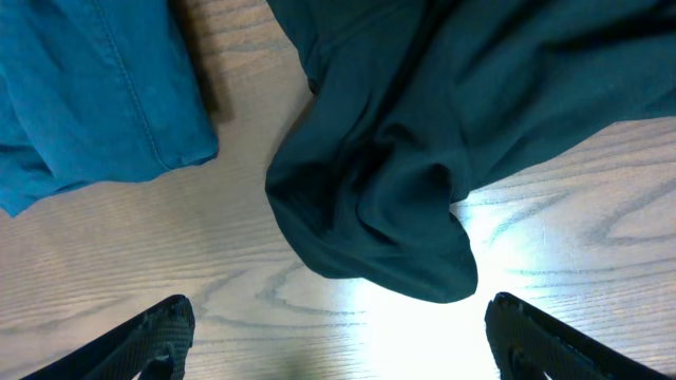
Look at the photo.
distance from fingertips to the fabric seen at (468, 84): 21 centimetres
